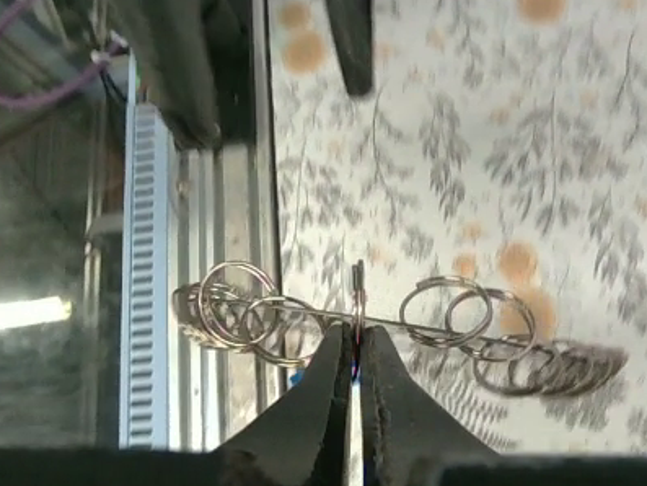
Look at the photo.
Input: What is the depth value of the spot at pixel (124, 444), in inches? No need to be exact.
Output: Roughly 19 inches.
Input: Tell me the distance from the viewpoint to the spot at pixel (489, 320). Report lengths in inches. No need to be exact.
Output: Roughly 18 inches.
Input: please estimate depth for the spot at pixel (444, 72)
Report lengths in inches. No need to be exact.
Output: Roughly 20 inches.
